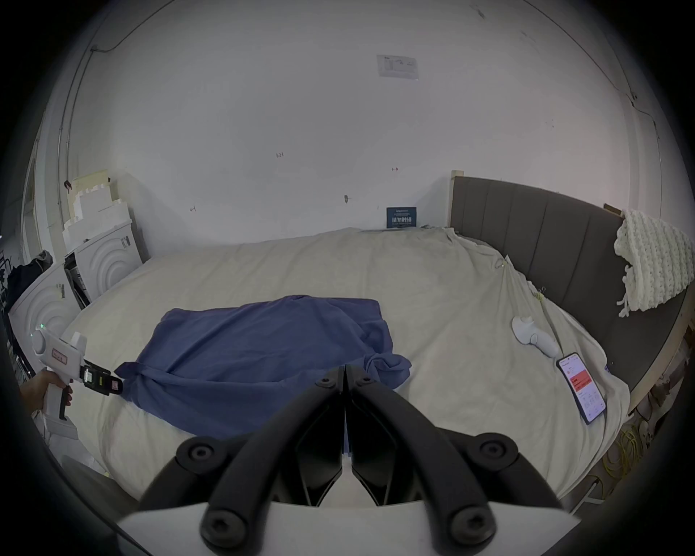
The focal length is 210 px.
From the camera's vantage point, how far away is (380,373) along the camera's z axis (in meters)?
0.29

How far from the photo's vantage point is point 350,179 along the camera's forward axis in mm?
1016

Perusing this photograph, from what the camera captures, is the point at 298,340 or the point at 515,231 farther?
the point at 515,231

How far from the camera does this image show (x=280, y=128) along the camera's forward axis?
0.86m

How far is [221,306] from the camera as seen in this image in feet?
1.69

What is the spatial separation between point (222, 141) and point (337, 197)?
76.6 cm

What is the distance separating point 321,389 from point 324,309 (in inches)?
14.41

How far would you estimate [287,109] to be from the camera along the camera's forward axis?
2.664 feet

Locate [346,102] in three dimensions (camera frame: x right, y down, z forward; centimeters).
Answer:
(-0.9, -91.1, 81.1)

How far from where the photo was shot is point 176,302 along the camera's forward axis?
0.53 meters

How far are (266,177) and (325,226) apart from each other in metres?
0.43

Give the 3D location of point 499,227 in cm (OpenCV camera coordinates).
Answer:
(55.6, -18.9, 60.7)

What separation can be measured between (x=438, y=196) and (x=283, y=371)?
1.16m

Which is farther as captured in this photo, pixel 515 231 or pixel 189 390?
pixel 515 231

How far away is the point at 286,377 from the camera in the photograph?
0.32m

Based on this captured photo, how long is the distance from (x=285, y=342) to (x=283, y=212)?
2.905 ft

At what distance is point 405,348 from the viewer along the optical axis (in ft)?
1.19

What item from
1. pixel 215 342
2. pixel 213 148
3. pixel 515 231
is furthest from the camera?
pixel 213 148

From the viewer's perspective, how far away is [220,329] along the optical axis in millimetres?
422

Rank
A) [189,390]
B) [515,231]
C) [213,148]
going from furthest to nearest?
1. [213,148]
2. [515,231]
3. [189,390]

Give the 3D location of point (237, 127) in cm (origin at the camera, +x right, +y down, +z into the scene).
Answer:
(-61.1, -83.5, 83.1)

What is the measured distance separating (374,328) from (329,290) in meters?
0.21

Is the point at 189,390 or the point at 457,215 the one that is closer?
the point at 189,390
